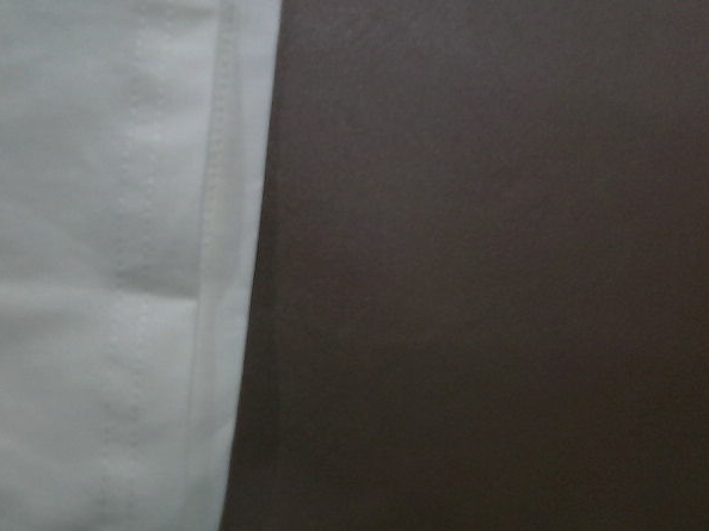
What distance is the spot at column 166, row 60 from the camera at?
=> 5 in.
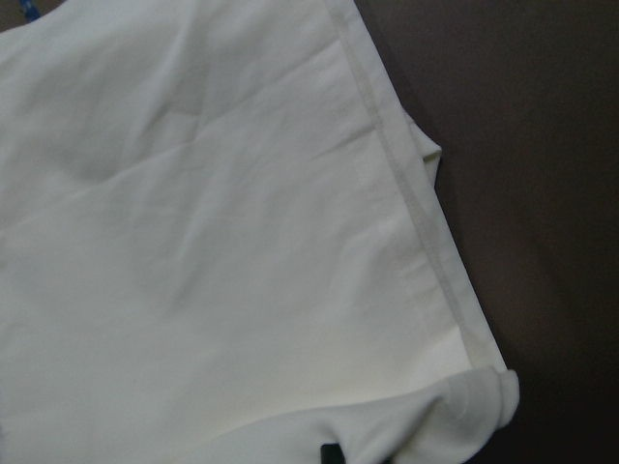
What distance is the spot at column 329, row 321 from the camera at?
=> 10 in.
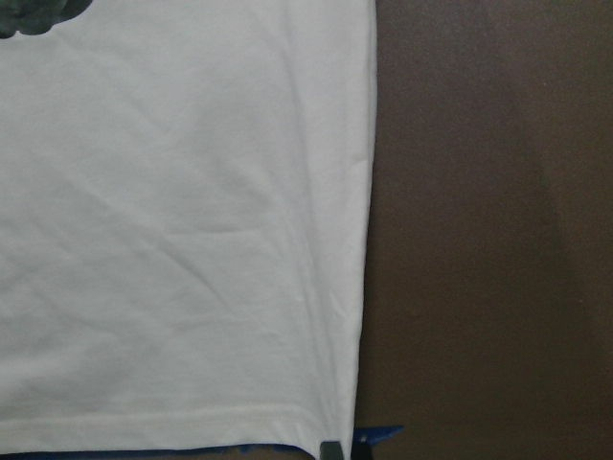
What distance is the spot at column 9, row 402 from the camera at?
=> 10 in.
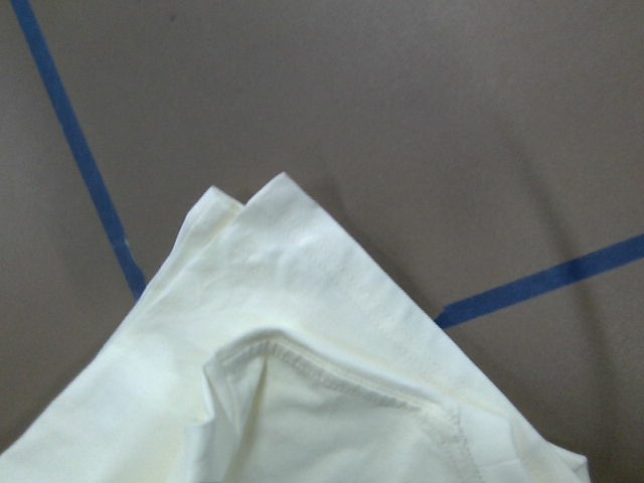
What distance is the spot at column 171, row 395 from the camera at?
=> 9 in.
